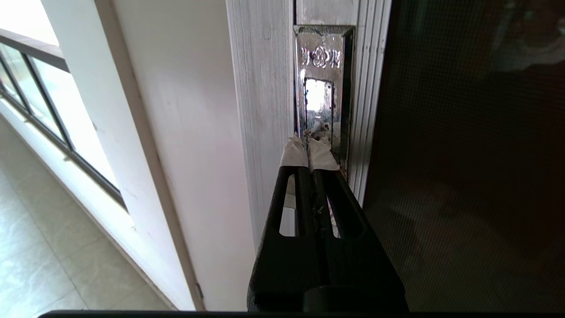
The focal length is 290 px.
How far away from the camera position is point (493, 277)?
140 mm

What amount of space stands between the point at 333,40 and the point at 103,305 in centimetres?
195.7

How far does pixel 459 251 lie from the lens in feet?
0.476

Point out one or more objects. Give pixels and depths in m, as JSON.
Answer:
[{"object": "metal latch plate", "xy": [323, 88], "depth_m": 0.130}]

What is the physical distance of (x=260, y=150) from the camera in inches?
6.81

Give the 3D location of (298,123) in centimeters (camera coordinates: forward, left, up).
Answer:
(14.5, -0.7, 1.8)

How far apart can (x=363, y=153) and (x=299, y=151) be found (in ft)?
0.117

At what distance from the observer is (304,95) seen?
0.448 ft

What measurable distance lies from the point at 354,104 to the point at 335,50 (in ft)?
0.083

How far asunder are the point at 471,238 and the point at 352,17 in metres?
0.118

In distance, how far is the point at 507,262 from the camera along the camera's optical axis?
13.3cm

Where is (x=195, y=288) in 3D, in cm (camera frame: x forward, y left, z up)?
(123.6, 38.3, -55.8)

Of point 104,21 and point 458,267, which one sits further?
point 104,21

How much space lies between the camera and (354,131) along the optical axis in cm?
13.6

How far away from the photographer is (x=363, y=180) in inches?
5.82

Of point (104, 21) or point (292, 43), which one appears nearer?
point (292, 43)

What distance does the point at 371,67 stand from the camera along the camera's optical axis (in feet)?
0.390
